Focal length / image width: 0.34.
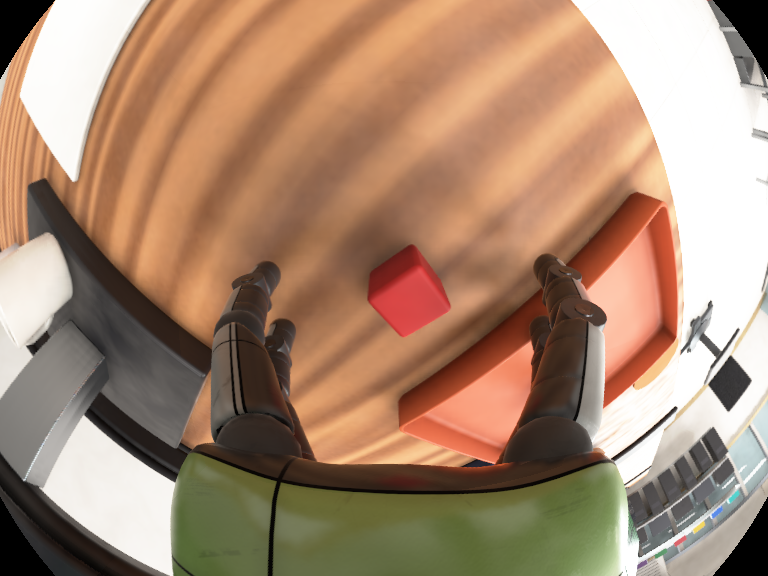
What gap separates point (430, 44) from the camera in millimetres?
91

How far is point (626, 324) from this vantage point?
6.99 inches

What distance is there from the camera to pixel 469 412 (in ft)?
0.732

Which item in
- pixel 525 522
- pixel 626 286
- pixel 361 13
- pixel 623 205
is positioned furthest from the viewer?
pixel 626 286

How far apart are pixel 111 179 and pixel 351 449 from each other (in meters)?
0.354

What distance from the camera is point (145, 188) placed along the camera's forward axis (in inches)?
4.69

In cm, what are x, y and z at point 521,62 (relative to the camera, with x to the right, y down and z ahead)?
(7.4, -12.2, 9.1)

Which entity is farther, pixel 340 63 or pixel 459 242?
pixel 459 242

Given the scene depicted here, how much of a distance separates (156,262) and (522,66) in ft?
0.893

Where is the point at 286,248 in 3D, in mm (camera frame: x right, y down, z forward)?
(-57, -23, 146)

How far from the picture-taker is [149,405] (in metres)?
0.199

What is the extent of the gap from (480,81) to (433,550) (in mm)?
164

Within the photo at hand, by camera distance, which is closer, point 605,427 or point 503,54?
point 503,54

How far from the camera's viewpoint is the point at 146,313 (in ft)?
0.495

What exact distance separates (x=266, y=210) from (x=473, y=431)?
27.8 cm

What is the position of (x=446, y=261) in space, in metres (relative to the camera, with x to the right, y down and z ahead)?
(0.037, -0.015, 0.151)

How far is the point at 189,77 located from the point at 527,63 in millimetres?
193

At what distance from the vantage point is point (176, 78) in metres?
0.087

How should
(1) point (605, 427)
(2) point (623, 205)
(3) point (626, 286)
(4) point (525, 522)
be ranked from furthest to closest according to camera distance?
(1) point (605, 427) > (3) point (626, 286) > (2) point (623, 205) > (4) point (525, 522)

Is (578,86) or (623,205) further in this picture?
(623,205)

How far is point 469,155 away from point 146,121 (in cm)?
20.5

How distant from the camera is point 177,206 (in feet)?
0.420

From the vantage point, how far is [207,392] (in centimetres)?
21.9
